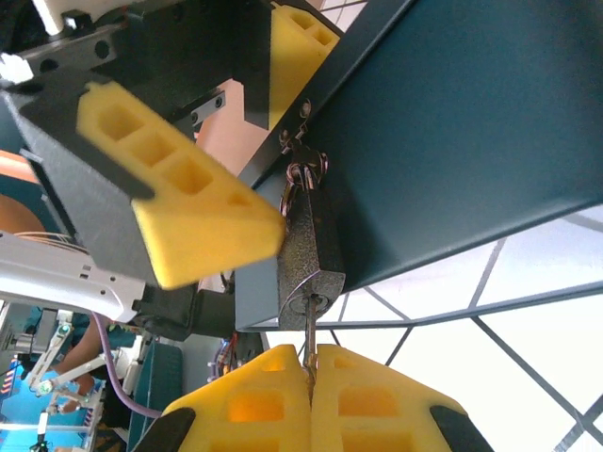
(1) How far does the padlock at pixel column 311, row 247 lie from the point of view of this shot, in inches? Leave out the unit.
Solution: 3.7
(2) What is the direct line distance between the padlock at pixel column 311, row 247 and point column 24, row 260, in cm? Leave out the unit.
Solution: 40.8
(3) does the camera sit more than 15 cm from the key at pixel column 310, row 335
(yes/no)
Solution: no
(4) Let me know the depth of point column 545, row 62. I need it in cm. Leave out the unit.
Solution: 6.1
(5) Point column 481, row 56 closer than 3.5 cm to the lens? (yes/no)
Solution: no
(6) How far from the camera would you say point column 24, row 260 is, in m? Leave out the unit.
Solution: 0.381
